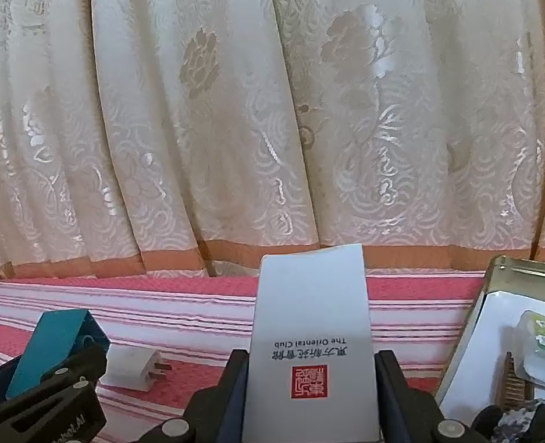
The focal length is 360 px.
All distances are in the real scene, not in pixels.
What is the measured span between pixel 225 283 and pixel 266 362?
0.324 m

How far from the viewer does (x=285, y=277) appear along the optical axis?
0.130 meters

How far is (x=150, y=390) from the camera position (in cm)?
25.0

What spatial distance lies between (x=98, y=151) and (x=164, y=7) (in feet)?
0.665

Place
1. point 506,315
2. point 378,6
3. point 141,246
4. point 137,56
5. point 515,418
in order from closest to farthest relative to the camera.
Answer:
point 515,418, point 506,315, point 378,6, point 137,56, point 141,246

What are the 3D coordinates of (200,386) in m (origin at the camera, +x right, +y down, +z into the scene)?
(-0.059, 0.125, 0.252)

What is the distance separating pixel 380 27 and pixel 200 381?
37.2 centimetres

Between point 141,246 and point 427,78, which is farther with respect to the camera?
point 141,246

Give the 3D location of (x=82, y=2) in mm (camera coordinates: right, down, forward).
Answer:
(-250, -290, 350)

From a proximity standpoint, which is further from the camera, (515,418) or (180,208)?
(180,208)

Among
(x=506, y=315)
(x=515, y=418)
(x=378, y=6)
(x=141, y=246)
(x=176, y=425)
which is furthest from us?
(x=141, y=246)

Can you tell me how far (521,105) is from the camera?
30.4 cm

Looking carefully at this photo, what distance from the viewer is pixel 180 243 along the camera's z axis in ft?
1.457

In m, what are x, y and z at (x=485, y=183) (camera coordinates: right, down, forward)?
(0.241, -0.051, 0.356)

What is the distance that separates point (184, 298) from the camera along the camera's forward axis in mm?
403

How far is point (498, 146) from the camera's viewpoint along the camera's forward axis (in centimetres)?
33.6

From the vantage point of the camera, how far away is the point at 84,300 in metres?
0.426

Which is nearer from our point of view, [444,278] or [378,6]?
[378,6]

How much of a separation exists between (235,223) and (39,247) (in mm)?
353

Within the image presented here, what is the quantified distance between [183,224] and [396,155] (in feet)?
0.867

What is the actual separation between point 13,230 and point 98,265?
0.200 m

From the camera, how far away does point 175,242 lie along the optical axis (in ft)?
1.458

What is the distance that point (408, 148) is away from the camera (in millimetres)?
356
